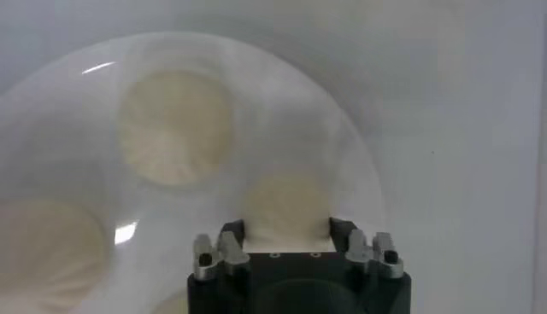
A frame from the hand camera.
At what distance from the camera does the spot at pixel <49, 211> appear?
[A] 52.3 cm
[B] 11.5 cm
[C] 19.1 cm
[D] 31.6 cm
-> C
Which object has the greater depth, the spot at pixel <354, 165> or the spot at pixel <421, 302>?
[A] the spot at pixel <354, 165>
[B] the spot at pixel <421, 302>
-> B
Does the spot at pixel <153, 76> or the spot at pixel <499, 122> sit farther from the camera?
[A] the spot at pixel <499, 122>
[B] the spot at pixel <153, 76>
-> A
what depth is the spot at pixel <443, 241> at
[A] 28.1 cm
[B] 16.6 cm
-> A
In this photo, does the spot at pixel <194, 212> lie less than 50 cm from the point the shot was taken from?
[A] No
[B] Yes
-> B
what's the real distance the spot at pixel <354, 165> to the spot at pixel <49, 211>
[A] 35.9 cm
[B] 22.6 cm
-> B
